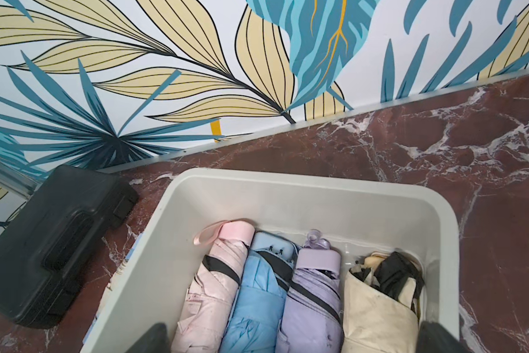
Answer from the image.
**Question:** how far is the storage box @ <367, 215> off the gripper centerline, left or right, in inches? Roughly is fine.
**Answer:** 3 inches right.

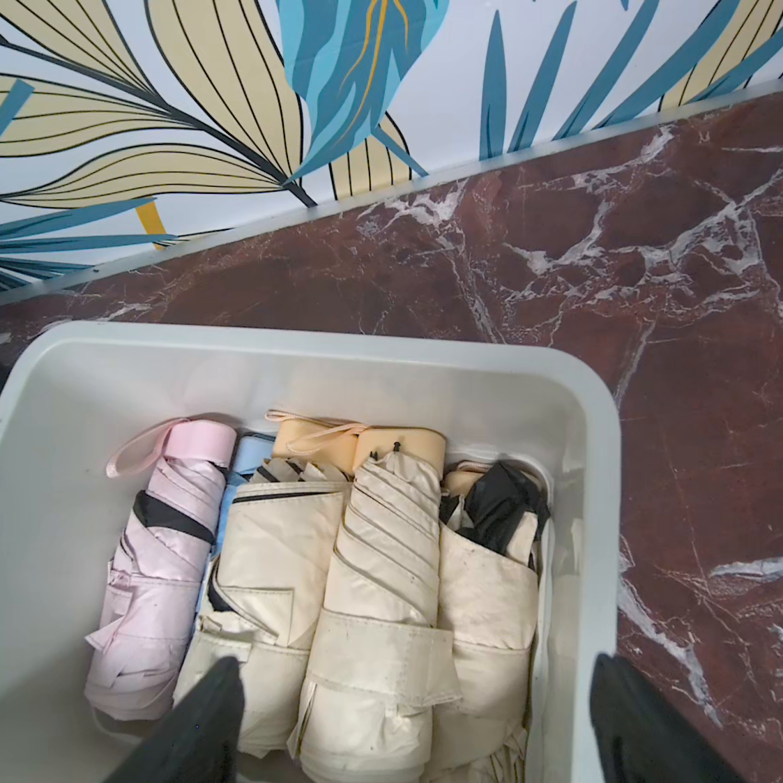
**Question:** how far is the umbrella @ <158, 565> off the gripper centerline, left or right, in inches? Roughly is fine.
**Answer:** 6 inches left.

